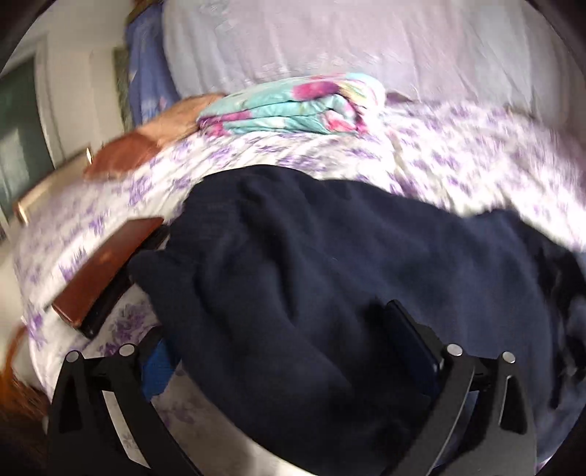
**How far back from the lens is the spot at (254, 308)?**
9.8 centimetres.

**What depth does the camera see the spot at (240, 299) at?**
10.2 centimetres.

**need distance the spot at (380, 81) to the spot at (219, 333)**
87.6 centimetres.

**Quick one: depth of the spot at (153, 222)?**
21.3 centimetres.

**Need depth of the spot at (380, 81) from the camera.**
61.3 centimetres.

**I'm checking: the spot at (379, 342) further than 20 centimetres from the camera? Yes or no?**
No.

